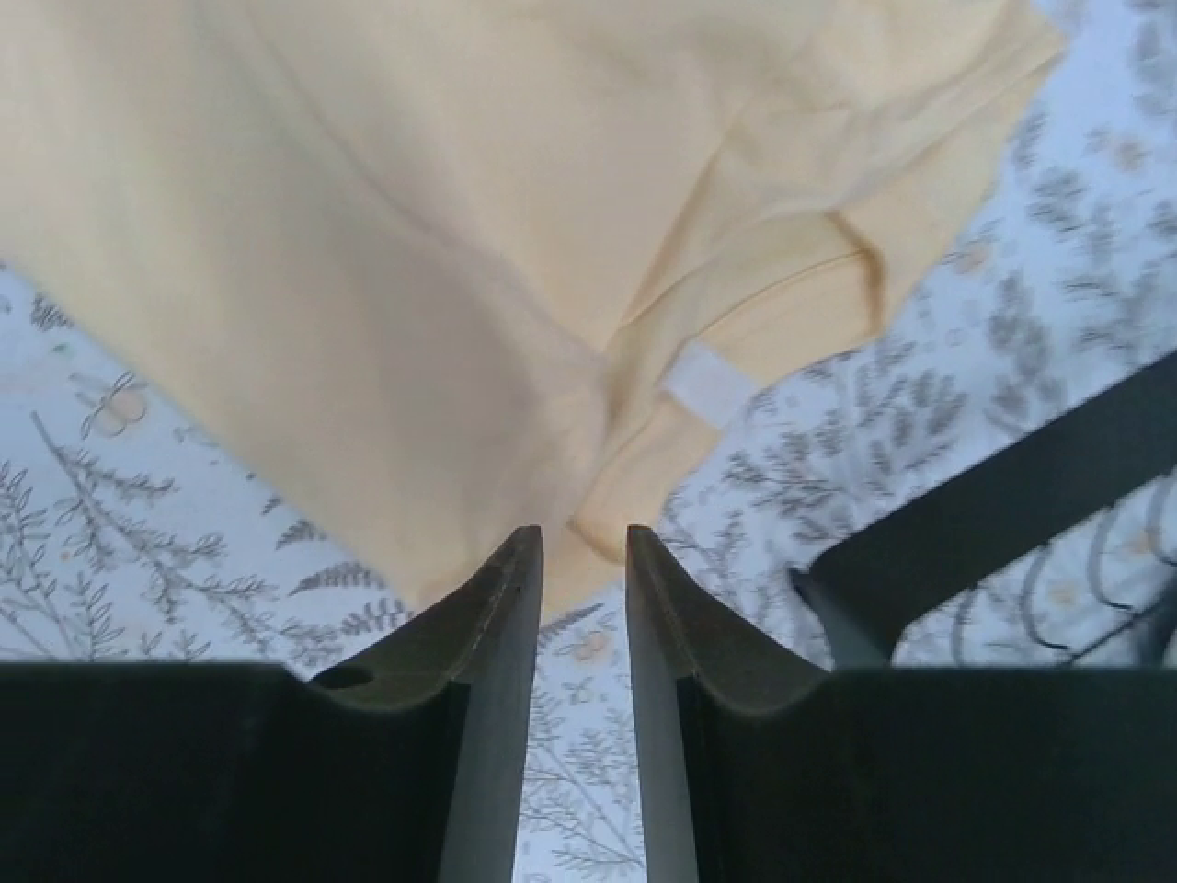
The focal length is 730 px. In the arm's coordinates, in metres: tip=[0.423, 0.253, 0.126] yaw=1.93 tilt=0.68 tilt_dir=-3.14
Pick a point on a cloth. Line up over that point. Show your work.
Cloth: at (414, 243)
Where the gripper would land: (509, 440)
Error right in the picture ≈ -0.027 m
Error up in the picture ≈ 0.061 m
Picture right, in the arm's axes = (cos(yaw), sin(yaw)) = (cos(1.93), sin(1.93)) = (-0.352, 0.936)
Picture up, in the arm's axes = (-sin(yaw), cos(yaw)) = (-0.936, -0.352)
Move = error right × picture right + error up × picture up = -0.027 × (-0.352, 0.936) + 0.061 × (-0.936, -0.352) = (-0.048, -0.047) m
New position = tip + move = (0.423, 0.253) + (-0.048, -0.047) = (0.375, 0.206) m
Distance to move = √((-0.048)² + (-0.047)²) = 0.067 m
Lined up before the move (within 0.02 m)? 0.067 ≥ 0.02, so no
